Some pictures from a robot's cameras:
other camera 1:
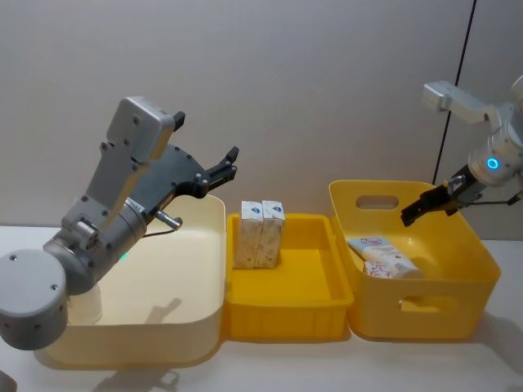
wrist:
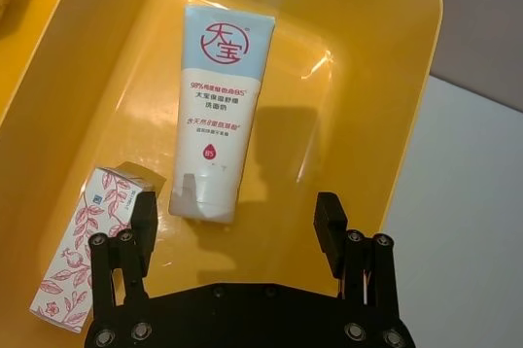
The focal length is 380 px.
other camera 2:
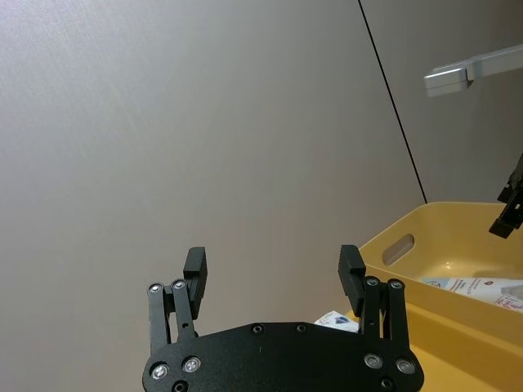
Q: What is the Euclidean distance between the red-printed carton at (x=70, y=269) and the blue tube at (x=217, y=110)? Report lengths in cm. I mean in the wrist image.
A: Roughly 13 centimeters.
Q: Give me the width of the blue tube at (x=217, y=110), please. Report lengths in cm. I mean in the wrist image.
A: Roughly 5 centimeters.
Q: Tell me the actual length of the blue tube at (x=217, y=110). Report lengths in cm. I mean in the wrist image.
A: Roughly 14 centimeters.
